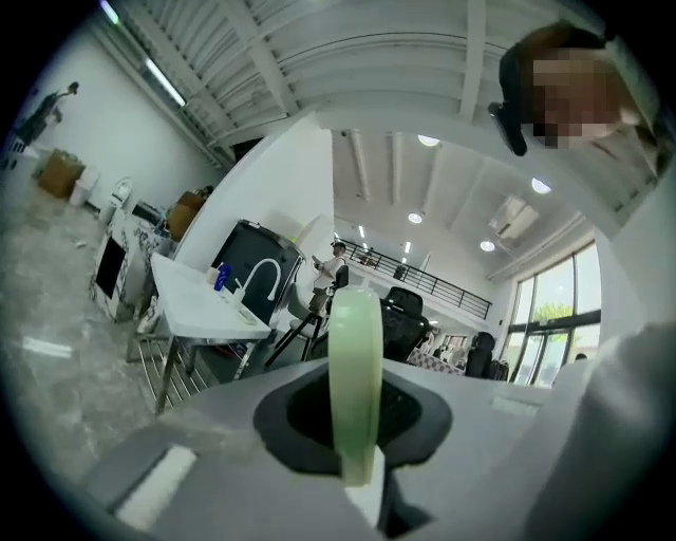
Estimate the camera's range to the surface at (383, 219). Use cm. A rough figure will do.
About 685 cm from the camera.
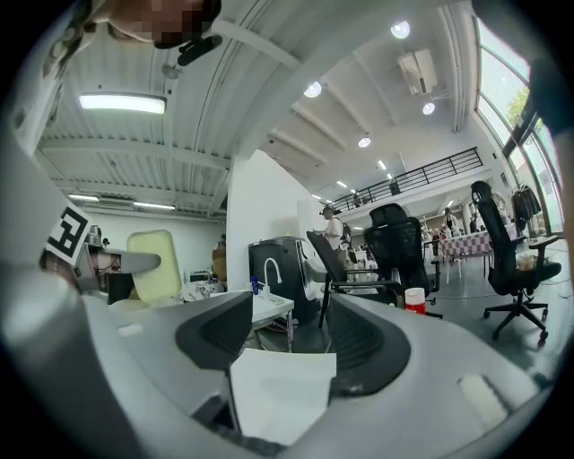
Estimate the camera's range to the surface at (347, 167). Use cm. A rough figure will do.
About 632 cm from the camera.
